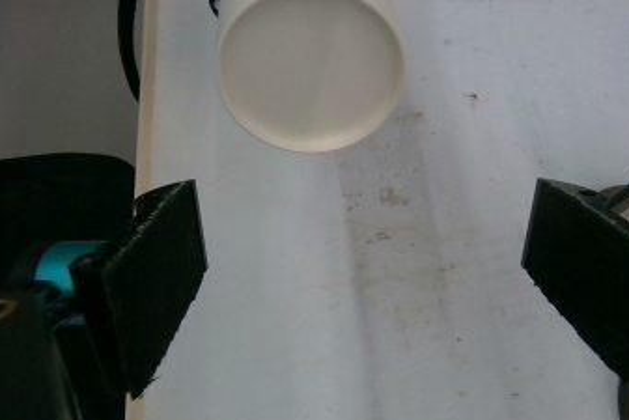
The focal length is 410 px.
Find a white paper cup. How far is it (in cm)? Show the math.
Pixel: (308, 51)
Endpoints: (217, 76), (404, 76)
Span in the image = 404 - 217 = 187 px
Real span: about 5.6 cm
Depth = focal length * real span / span in the image = 410 * 5.6 / 187 = 12.3 cm
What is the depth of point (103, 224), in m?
0.448
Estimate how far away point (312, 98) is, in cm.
12.7
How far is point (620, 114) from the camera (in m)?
0.326
